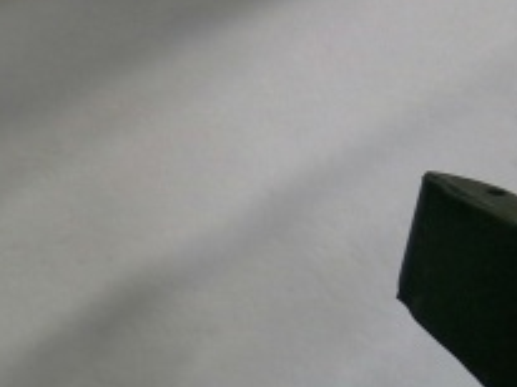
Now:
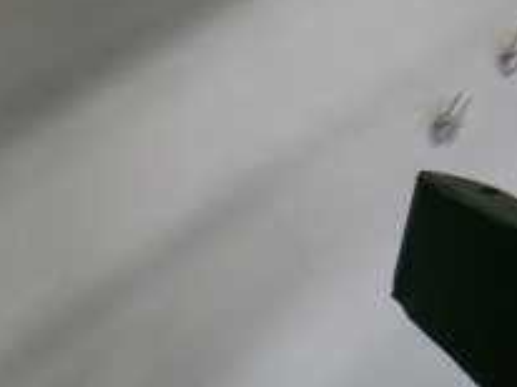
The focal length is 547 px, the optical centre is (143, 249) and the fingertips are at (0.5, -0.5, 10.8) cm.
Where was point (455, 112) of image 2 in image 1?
out of view
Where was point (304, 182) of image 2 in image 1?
[386, 173]
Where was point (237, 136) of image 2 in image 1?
[308, 121]
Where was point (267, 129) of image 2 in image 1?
[343, 115]
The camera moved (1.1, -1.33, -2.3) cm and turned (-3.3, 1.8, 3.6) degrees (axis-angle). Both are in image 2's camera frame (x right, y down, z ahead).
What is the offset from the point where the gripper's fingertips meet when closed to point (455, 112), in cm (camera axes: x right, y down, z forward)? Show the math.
In image 1: out of view, so can't triangulate
Estimated depth ≈ 19.2 cm
Right of the camera = (x - centre x) × depth / focal length = (455 - 143) × 19.2 / 547 = 11.0 cm
Down from the camera = (y - centre y) × depth / focal length = (112 - 249) × 19.2 / 547 = -4.8 cm
From the fingertips = (right, down, depth) - fingertips = (11.0, -4.8, 19.2) - (0.5, -0.5, 10.8) = (10.5, -4.3, 8.4) cm
Would closing now pinch that exact spot? no
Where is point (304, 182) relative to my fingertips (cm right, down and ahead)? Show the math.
In image 1: (386, 173)
Lens distortion: small
Corrected for the turn = (386, 173) rotated by (3.3, -1.8, -3.6) degrees = (362, 127)
Disparity in x = 362 - 304 = 58 px
Pixels from centre = 362 - 143 = 219 px
Depth = (focal length × move right - pixels from centre × move ahead) / disparity = (547 × 1.1 - 219 × (-2.3)) / 58 = (601.7 - (-503.7)) / 58 = 1105.4 / 58 = 19.1 cm
Right of the camera = (x - centre x) × depth / focal length = (304 - 143) × 19.1 / 547 = 5.6 cm
Down from the camera = (y - centre y) × depth / focal length = (182 - 249) × 19.1 / 547 = -2.3 cm
From the fingertips = (right, down, depth) - fingertips = (5.6, -2.3, 19.1) - (0.5, -0.5, 10.8) = (5.1, -1.8, 8.3) cm
Would closing now pinch that exact spot? no
